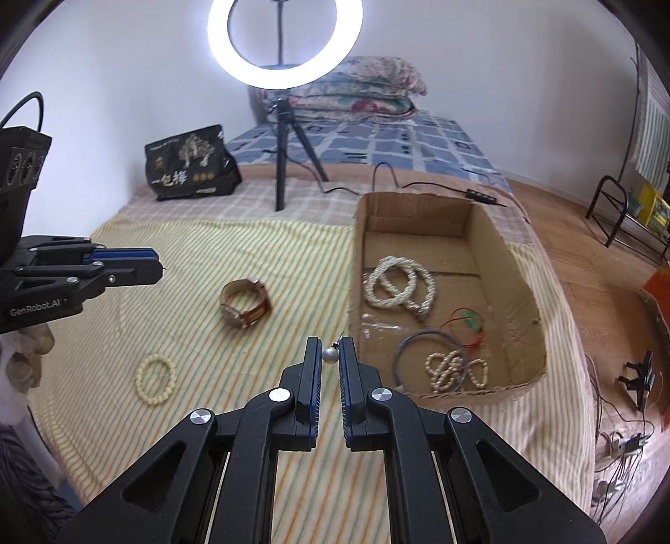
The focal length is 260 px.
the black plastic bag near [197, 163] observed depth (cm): 45.1
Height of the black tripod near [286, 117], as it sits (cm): 17.0
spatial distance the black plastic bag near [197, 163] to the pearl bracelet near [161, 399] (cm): 45.6
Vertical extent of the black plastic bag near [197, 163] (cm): 12.8
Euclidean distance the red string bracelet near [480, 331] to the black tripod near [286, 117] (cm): 42.8
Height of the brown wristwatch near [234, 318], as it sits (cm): 1.9
